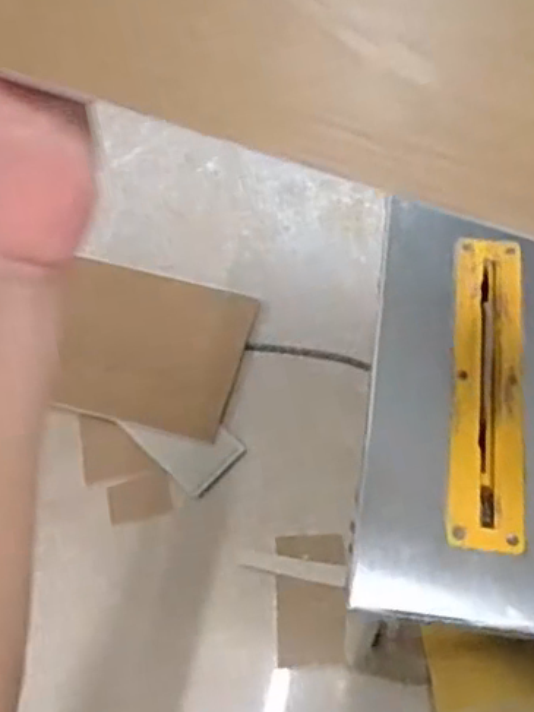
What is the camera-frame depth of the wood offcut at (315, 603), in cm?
77.6
